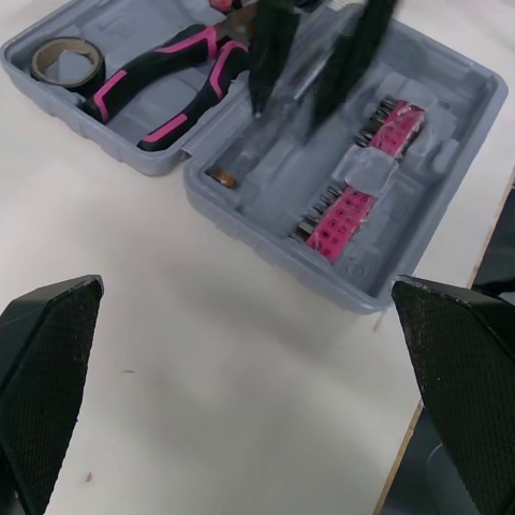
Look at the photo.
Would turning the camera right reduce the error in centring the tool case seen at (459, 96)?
yes
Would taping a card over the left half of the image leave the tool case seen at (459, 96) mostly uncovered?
yes
